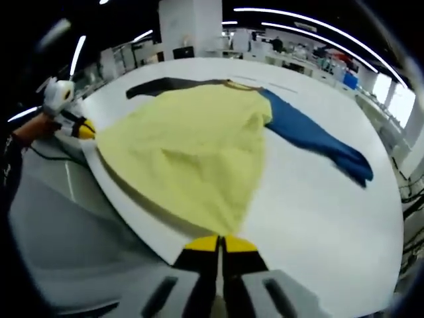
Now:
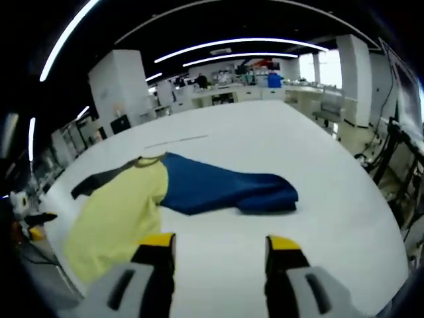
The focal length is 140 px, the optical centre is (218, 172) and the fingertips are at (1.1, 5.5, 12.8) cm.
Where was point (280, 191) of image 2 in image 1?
[362, 167]
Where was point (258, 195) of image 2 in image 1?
[348, 160]
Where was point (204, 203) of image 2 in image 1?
[312, 143]
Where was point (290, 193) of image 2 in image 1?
[368, 172]
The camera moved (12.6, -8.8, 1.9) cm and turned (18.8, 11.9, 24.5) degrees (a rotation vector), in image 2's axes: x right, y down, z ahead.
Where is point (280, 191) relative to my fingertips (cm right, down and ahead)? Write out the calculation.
In image 1: (362, 167)
Lens distortion: too large to triangulate
Depth ≈ 20.6 cm
Right of the camera ≈ 10.0 cm
Down from the camera ≈ 3.1 cm
Offset = (right, down, depth) - fingertips = (10.0, 3.1, 20.6) - (1.1, 5.5, 12.8) = (8.9, -2.4, 7.8) cm
If I closed now, would that point be between the fingertips? no
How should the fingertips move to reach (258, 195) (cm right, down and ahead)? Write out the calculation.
In image 1: (348, 160)
Lens distortion: too large to triangulate
Depth ≈ 21.9 cm
Right of the camera ≈ 6.5 cm
Down from the camera ≈ 3.8 cm
Offset = (right, down, depth) - fingertips = (6.5, 3.8, 21.9) - (1.1, 5.5, 12.8) = (5.4, -1.7, 9.1) cm
If I closed now, would that point be between the fingertips? no
